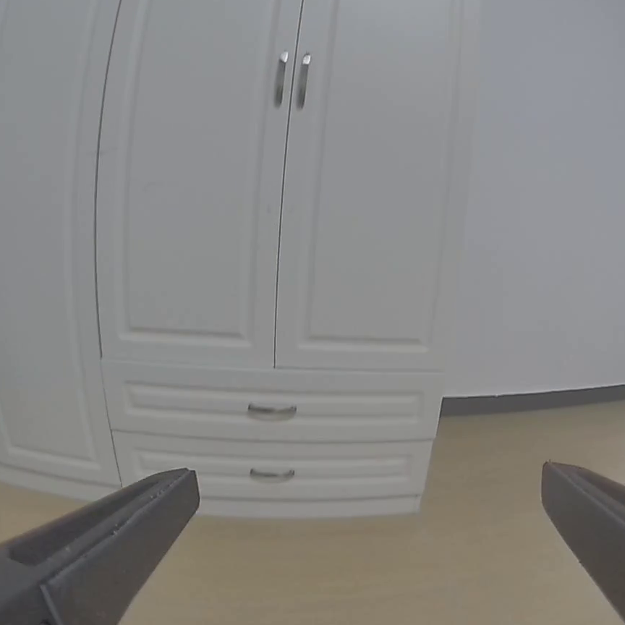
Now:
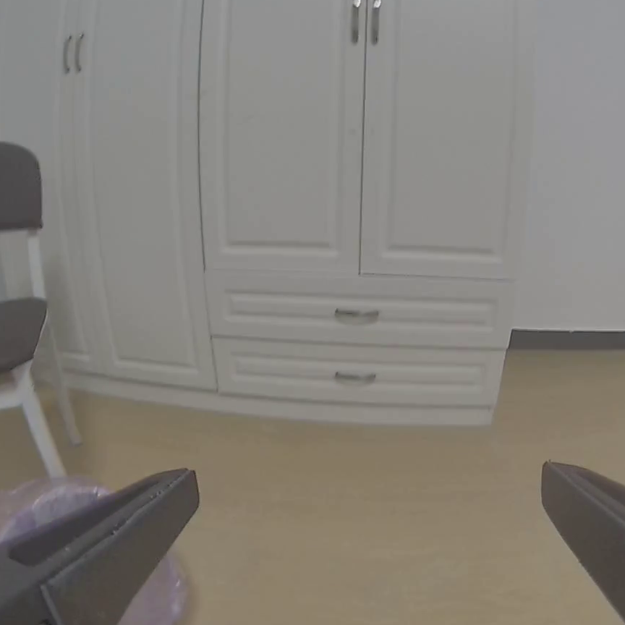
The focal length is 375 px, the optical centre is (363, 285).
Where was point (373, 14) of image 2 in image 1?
[301, 72]
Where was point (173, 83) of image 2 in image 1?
[70, 138]
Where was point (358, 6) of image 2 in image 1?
[285, 61]
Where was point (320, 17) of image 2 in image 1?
[241, 75]
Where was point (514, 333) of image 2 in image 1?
[444, 402]
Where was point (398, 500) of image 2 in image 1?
[326, 609]
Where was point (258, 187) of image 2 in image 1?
[161, 267]
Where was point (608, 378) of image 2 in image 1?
[536, 445]
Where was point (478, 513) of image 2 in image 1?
[412, 618]
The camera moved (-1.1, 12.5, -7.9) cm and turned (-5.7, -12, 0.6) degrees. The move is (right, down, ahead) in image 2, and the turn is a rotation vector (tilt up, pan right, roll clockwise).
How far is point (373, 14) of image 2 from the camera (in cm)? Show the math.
In image 1: (301, 72)
Lens distortion: too large to triangulate
Estimated depth ≈ 74.6 cm
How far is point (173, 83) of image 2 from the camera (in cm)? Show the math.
In image 1: (70, 138)
Lens distortion: too large to triangulate
Estimated depth ≈ 79.9 cm
